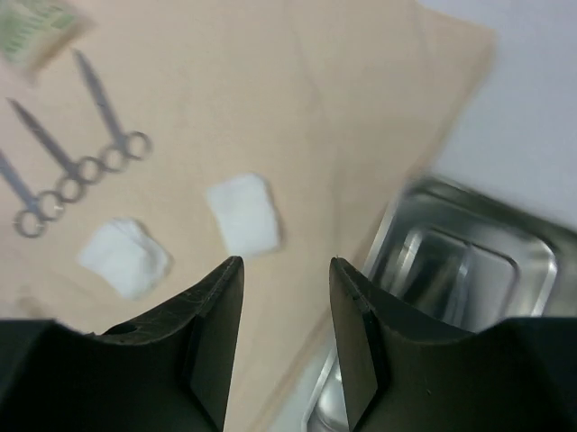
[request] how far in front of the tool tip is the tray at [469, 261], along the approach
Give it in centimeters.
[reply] 8.4
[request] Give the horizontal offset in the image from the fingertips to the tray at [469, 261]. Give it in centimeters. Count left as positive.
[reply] -16.0
